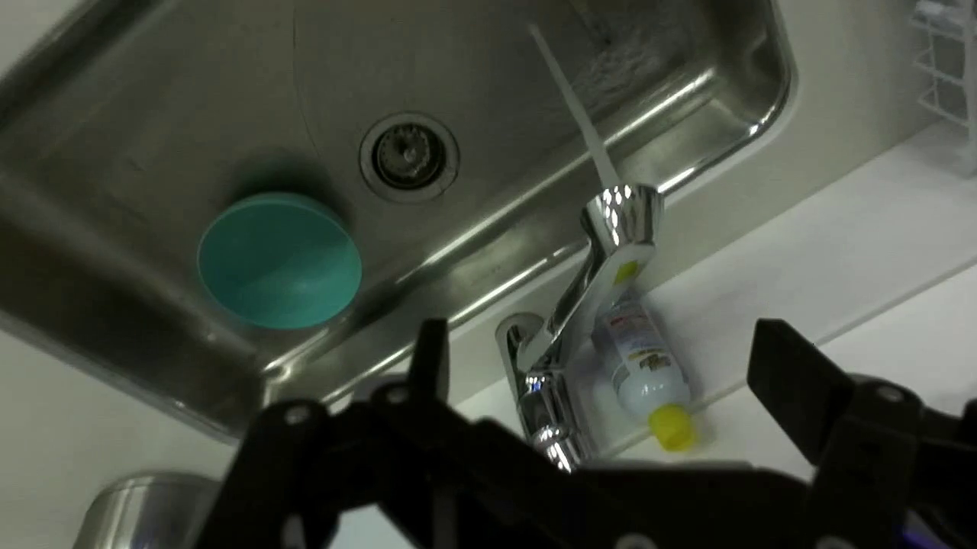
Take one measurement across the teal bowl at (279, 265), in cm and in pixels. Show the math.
Actual size ≈ 16.9 cm
Opposite edges: (218, 302), (340, 224)
Apparent size = sqrt((340 - 218)^2 + (302 - 224)^2) = 145 px
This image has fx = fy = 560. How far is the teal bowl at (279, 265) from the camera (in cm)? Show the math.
Depth = focal length * actual size / apparent size = 560 * 16.9 / 145 = 65.3 cm
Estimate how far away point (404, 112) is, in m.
0.617
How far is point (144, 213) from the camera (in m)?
0.628
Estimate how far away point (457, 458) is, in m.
0.089
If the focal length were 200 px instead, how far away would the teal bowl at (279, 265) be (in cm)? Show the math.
Depth = focal length * actual size / apparent size = 200 * 16.9 / 145 = 23.3 cm
